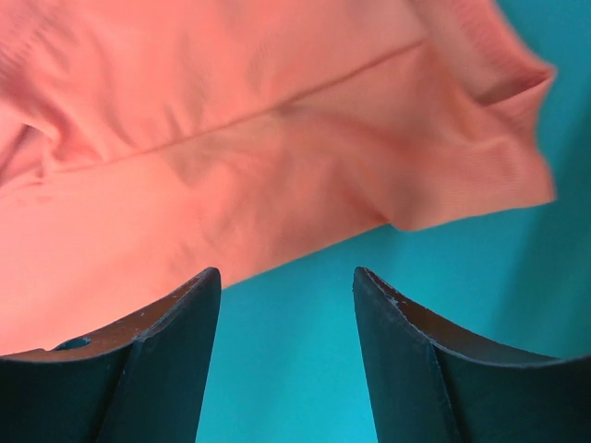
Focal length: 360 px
Operator: I need to know which of pixel (92, 353) and pixel (578, 151) is farther from the camera. Use a full sentence.
Robot: Between pixel (92, 353) and pixel (578, 151), the object deeper in the scene is pixel (578, 151).
Operator: Please tell me the depth of pixel (243, 94) as seen from the camera. Roughly is fine. Use a full sentence.
Robot: The estimated depth of pixel (243, 94) from the camera is 17 cm.
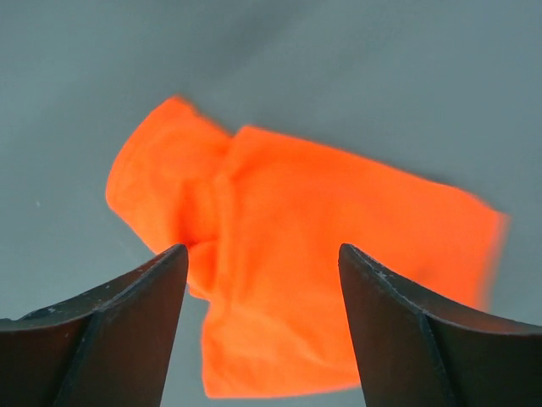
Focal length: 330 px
Operator: Please tell me the depth of pixel (334, 132) as seen from the camera. Roughly is fine. Use a full sentence.
Robot: The estimated depth of pixel (334, 132) from the camera is 29 cm.
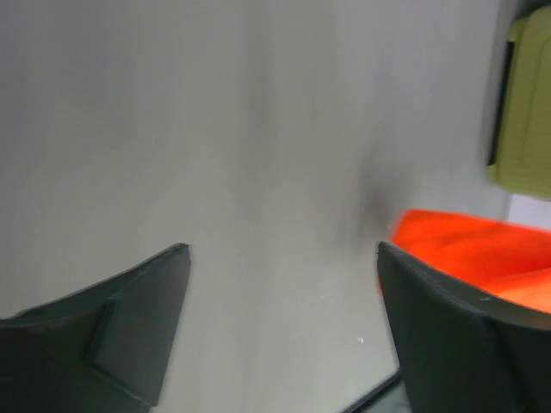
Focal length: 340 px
Operator: Please tell me the depth of pixel (117, 164) as seen from the camera. Roughly is fine. Use a full sentence.
Robot: The estimated depth of pixel (117, 164) from the camera is 26 cm.
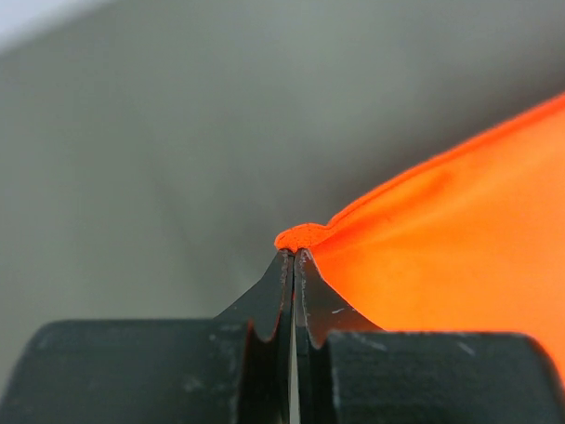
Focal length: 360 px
Operator: Please tell me the depth of pixel (168, 9) as seen from the camera. Roughly is fine. Use a full sentence.
Robot: The estimated depth of pixel (168, 9) from the camera is 25 cm.
